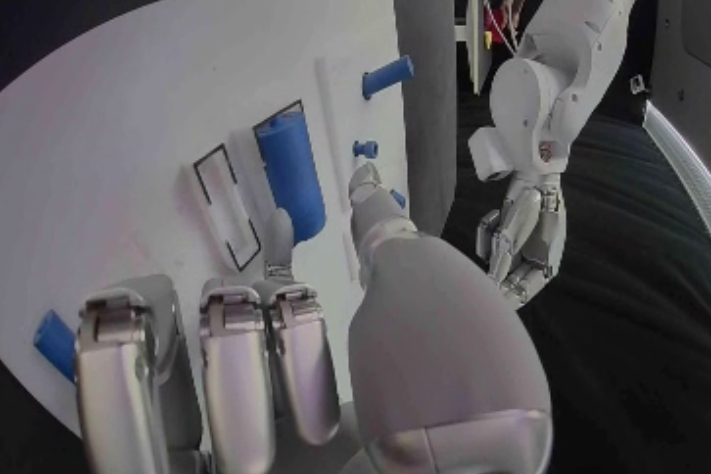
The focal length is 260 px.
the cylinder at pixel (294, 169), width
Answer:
2.6 cm
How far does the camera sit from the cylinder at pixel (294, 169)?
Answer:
13.8 cm
